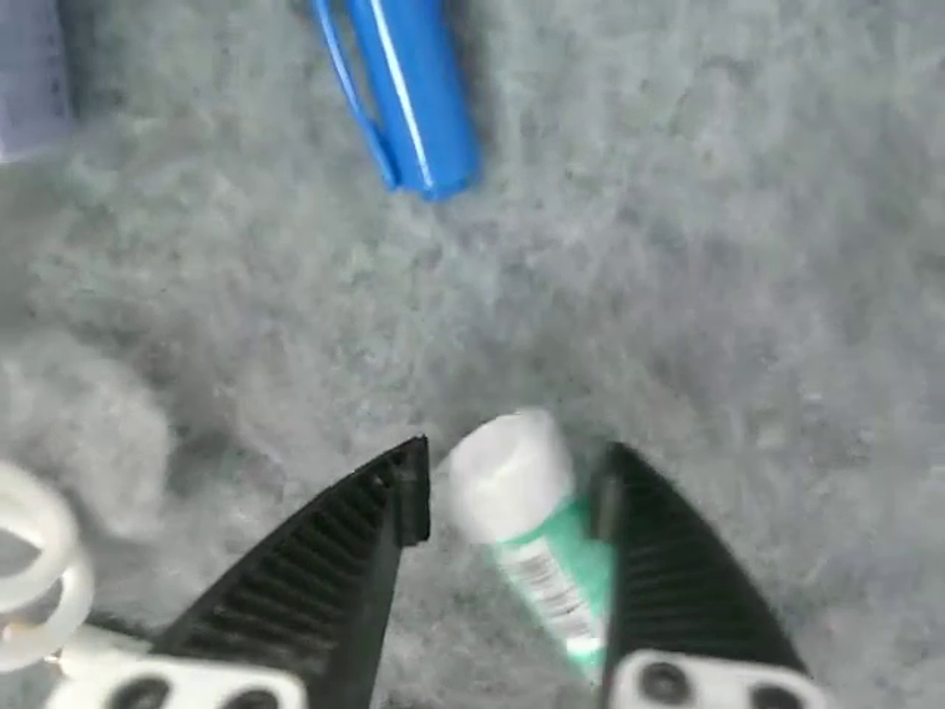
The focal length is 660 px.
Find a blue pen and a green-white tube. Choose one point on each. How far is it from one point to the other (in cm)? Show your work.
Blue pen: pixel (411, 96), depth ~ 8.9 cm
Green-white tube: pixel (520, 523), depth ~ 11.2 cm
Difference across the image ~ 6.5 cm
Depth difference = 11.2 - 8.9 = 2.3 cm
Distance = sqrt(difference across the image**2 + depth difference**2) = sqrt(6.5**2 + 2.3**2) = 6.9 cm
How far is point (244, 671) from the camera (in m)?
0.075
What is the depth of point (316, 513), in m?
0.104
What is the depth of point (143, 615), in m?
0.146
